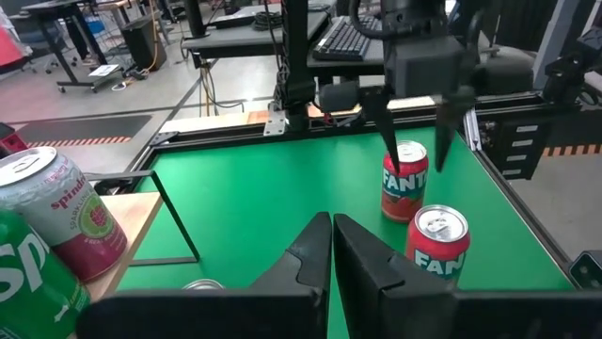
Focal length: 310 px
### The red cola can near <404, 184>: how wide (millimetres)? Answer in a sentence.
Edge to edge, the red cola can near <404, 184> spans 60 millimetres.

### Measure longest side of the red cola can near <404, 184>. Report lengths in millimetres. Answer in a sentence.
Taking its longest dimension, the red cola can near <404, 184> measures about 129 millimetres.

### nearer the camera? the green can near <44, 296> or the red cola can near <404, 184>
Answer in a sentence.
Out of the green can near <44, 296> and the red cola can near <404, 184>, closest to the camera is the green can.

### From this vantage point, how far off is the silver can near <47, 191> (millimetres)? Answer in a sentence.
The camera is separated from the silver can near <47, 191> by 236 millimetres.

